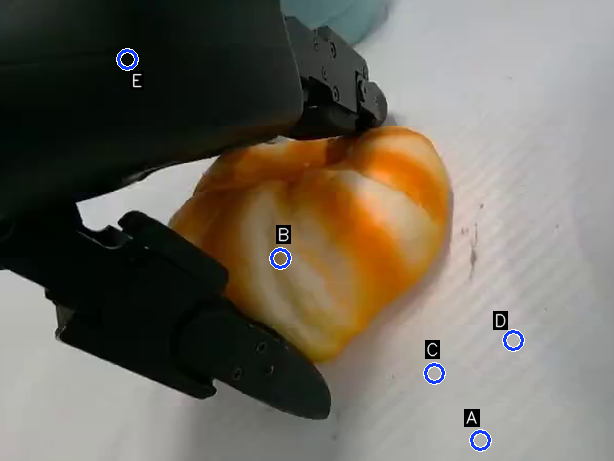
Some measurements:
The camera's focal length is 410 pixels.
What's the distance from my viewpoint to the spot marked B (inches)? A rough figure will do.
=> 5
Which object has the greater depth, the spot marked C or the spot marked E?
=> spot marked C
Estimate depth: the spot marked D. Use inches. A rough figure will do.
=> 5
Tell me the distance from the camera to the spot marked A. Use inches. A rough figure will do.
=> 4
